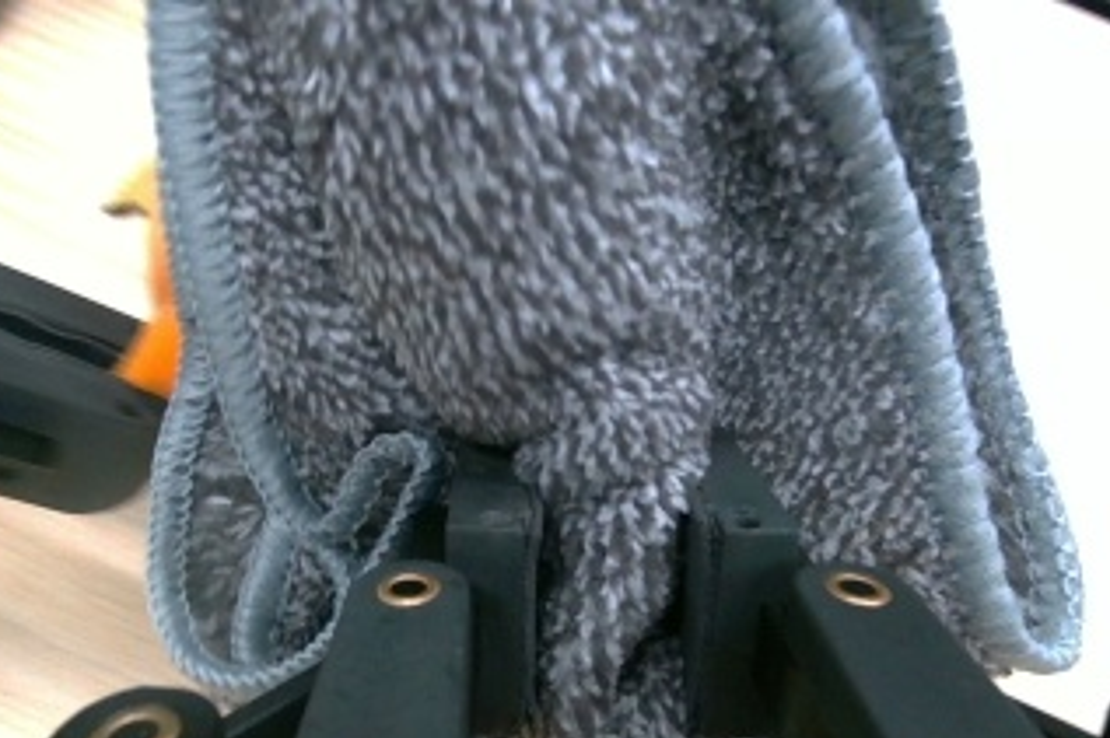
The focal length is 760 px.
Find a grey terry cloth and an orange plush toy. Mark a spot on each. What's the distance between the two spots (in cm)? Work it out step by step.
Grey terry cloth: at (576, 229), depth ≈ 6.9 cm
Orange plush toy: at (148, 365), depth ≈ 10.2 cm
Difference across the image ≈ 5.6 cm
Depth difference = 10.2 − 6.9 = 3.3 cm
Straight-line distance = √(difference across the image² + depth difference²) = √(5.6² + 3.3²) = 6.5 cm
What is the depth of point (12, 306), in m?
0.110
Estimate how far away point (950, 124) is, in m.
0.082
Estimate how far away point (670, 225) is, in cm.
7.3
